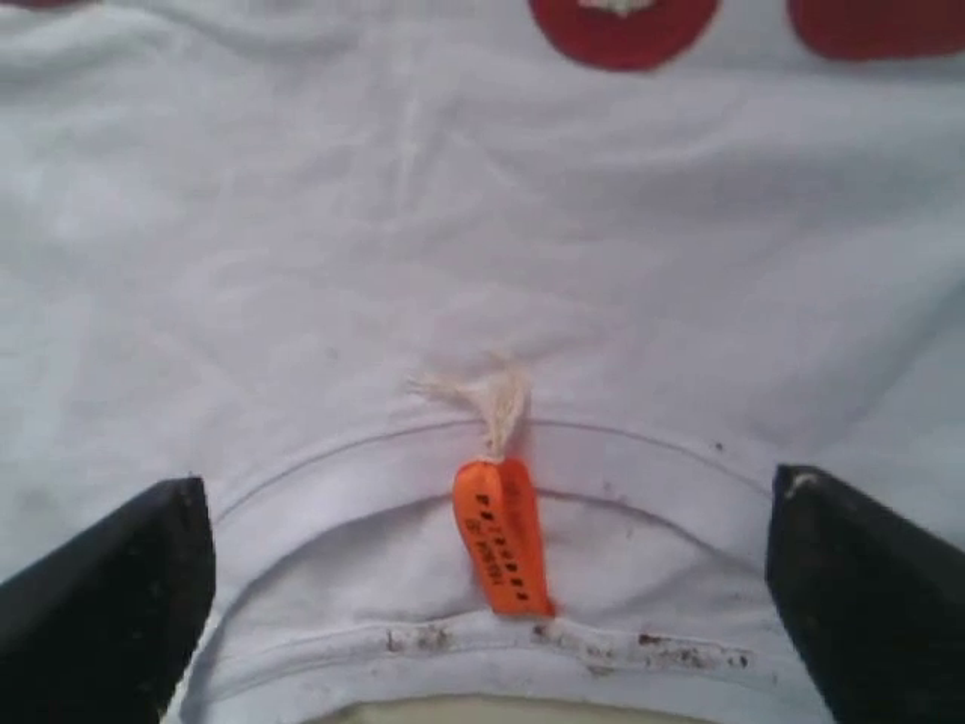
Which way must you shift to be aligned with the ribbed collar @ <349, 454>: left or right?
Left.
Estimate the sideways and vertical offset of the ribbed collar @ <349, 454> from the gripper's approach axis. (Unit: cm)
Left 3.4 centimetres, then down 2.2 centimetres.
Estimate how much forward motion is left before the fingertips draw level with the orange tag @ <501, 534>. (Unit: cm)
Approximately 4.3 centimetres.
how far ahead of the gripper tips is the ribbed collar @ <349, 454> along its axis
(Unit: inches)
Approximately 2.4 inches.
